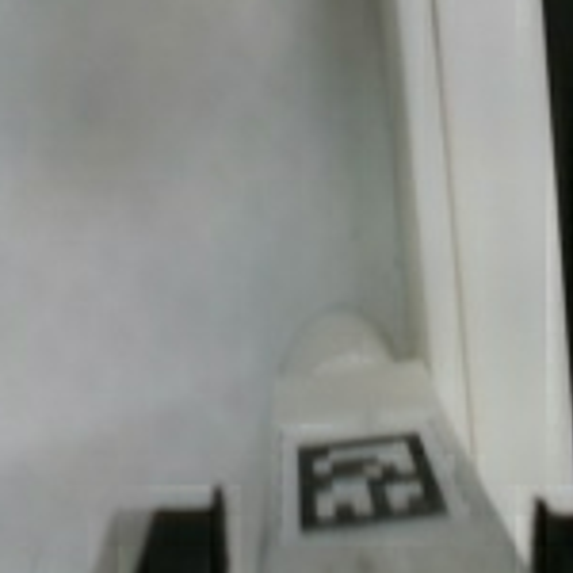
**Looking at this photo, what's the depth of the upright leg near (372, 471)?
1. 91 mm 2. 28 mm 3. 50 mm 4. 165 mm**
1

**Identify whichever of point (555, 51) and point (276, 563) lies farther from the camera.
1. point (555, 51) 2. point (276, 563)**
1

**How far away from the viewer does point (70, 55) sit?
1. 139 mm 2. 208 mm 3. 311 mm 4. 465 mm**
1

**What's the as-the-crow-flies distance from the upright leg near (372, 471) to point (40, 345)?
1. 47 mm 2. 89 mm**
2

**What distance separates point (59, 139) from the camera?
1. 85 mm 2. 385 mm 3. 233 mm 4. 141 mm**
4

**Measure how much further back point (189, 341) is relative to point (433, 338). Report lengths in mm.**
25 mm

**How far away does point (40, 345) sit from the point where this was shot?
1. 77 mm 2. 145 mm 3. 41 mm**
2

